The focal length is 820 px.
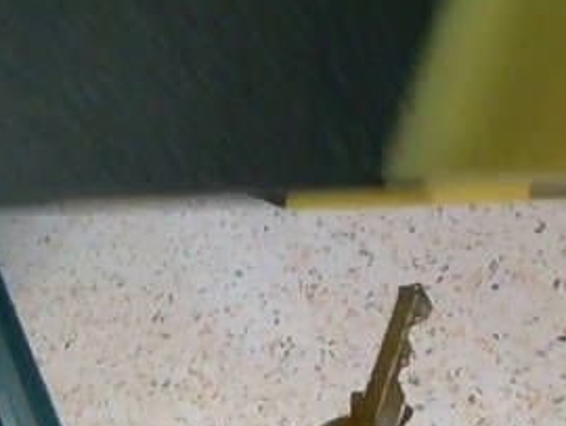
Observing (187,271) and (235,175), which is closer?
(235,175)

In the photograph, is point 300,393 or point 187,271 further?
point 187,271

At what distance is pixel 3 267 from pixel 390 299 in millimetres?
254

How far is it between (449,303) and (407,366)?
0.023 m

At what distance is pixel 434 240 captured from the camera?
25.6 centimetres

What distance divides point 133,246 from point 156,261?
1.9cm

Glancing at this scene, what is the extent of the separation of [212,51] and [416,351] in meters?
0.210

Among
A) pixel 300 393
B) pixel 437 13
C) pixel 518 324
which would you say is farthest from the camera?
pixel 300 393

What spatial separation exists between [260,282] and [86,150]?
253mm

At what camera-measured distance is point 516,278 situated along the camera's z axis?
0.765 ft

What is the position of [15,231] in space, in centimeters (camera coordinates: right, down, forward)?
(-14.0, 1.0, 44.2)

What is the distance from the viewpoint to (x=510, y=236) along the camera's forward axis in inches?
9.38

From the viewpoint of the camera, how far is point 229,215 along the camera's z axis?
32.7 centimetres

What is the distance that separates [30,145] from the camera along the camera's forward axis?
54 millimetres

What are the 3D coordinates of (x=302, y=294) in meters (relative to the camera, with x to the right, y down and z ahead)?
(0.007, 0.028, 0.288)

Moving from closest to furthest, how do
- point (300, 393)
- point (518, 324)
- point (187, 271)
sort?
1. point (518, 324)
2. point (300, 393)
3. point (187, 271)

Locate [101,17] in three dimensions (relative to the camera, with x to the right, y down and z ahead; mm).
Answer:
(-12, -12, 53)

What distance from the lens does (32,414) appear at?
37.9 centimetres

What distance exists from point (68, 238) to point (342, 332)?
18.4 centimetres

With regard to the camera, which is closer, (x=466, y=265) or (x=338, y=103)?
(x=338, y=103)

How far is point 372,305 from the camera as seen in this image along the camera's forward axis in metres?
0.266

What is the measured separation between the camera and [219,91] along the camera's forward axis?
0.051m

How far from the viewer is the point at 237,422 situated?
29.2cm
